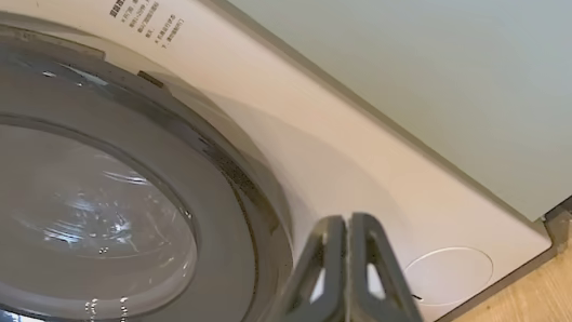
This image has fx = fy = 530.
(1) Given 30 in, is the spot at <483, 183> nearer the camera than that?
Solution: Yes
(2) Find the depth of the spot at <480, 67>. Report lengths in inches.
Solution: 16.6 in from the camera.
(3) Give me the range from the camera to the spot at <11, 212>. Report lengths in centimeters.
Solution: Estimated at 56.4 cm.
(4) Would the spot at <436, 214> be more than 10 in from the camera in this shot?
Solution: Yes
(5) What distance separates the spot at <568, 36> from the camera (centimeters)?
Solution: Approximately 40.3 cm.
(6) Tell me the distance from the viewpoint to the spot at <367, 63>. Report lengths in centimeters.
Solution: Roughly 42.0 cm.
